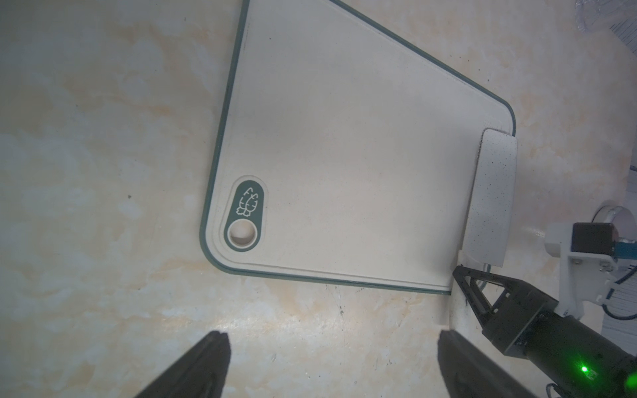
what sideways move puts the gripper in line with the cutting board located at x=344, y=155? Right 2.8 cm
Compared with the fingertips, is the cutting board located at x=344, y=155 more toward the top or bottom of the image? Top
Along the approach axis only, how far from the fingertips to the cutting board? 19.0 cm
